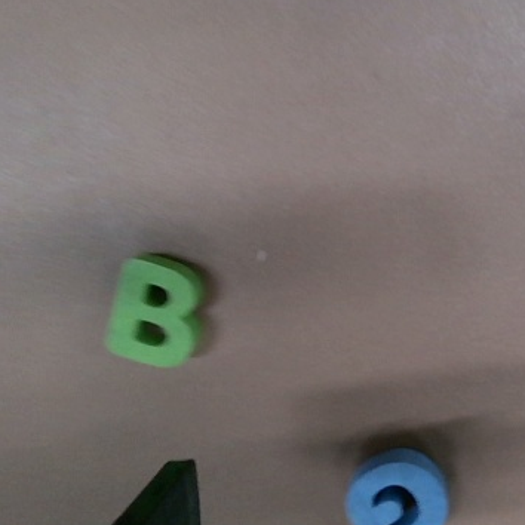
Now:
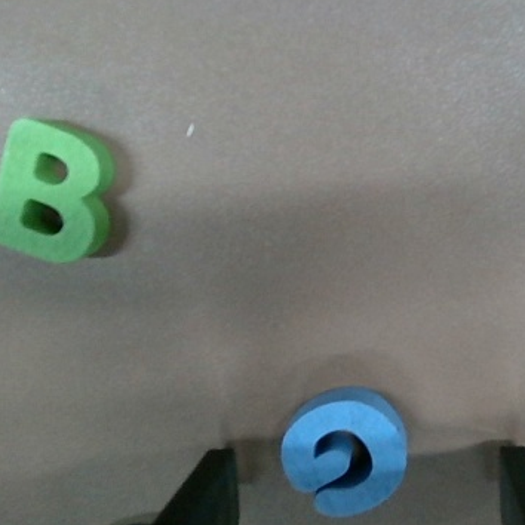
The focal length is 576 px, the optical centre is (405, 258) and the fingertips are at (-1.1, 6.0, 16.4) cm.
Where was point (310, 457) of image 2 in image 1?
[369, 507]
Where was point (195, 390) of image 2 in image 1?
[272, 457]
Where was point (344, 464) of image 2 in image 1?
[397, 512]
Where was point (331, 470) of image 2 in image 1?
[387, 517]
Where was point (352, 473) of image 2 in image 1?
[404, 518]
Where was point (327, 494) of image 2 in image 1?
out of view
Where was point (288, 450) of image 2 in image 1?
[351, 503]
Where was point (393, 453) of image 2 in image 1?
[436, 501]
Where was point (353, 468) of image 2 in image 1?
[405, 514]
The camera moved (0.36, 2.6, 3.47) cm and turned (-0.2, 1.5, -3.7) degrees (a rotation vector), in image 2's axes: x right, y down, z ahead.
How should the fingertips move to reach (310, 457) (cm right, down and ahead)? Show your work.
In image 1: (369, 507)
Lens distortion: small
Without the rotation = (369, 507) rotated by (0.2, -1.5, 3.7) degrees = (338, 502)
Disparity in y = 502 − 457 = 45 px
Pixels from centre = 502 − 258 = 244 px
Depth = (focal length × move down − pixels from centre × move ahead) ÷ disparity = (576 × 2.6 − 244 × 3.47) ÷ 45 = (1497.6 − 846.68) ÷ 45 = 650.92 ÷ 45 = 14.5 cm
Right of the camera = (x − centre x) × depth ÷ focal length = (310 − 405) × 14.5 ÷ 576 = -2.4 cm
Down from the camera = (y − centre y) × depth ÷ focal length = (457 − 258) × 14.5 ÷ 576 = 5.0 cm
From the fingertips = (right, down, depth) − fingertips = (-2.4, 5.0, 14.5) − (-1.1, 6.0, 16.4) = (-1.3, -1.0, -1.9) cm
Between the fingers? maybe
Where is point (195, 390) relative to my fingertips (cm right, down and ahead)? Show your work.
In image 1: (272, 457)
Lens distortion: small
Without the rotation = (272, 457) rotated by (0.2, -1.5, 3.7) degrees = (244, 447)
Disparity in y = 447 − 390 = 57 px
Pixels from centre = 447 − 258 = 189 px
Depth = (focal length × move down − pixels from centre × move ahead) ÷ disparity = (576 × 2.6 − 189 × 3.47) ÷ 57 = (1497.6 − 655.83) ÷ 57 = 841.77 ÷ 57 = 14.8 cm
Right of the camera = (x − centre x) × depth ÷ focal length = (195 − 405) × 14.8 ÷ 576 = -5.4 cm
Down from the camera = (y − centre y) × depth ÷ focal length = (390 − 258) × 14.8 ÷ 576 = 3.4 cm
From the fingertips = (right, down, depth) − fingertips = (-5.4, 3.4, 14.8) − (-1.1, 6.0, 16.4) = (-4.3, -2.6, -1.6) cm
Between the fingers? no
